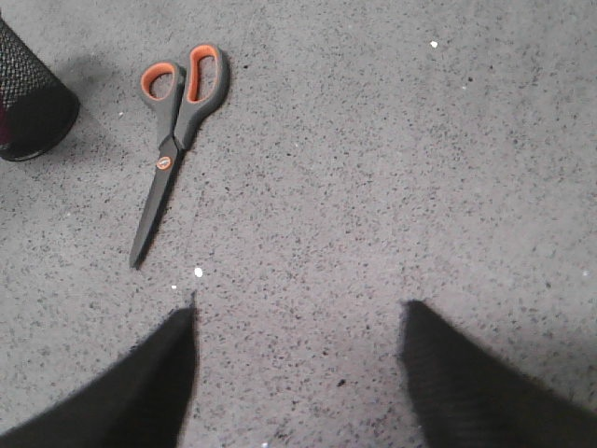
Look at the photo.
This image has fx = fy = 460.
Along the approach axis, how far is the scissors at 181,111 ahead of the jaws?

0.262 metres.

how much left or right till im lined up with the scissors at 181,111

From here, 0.090 metres to the left.

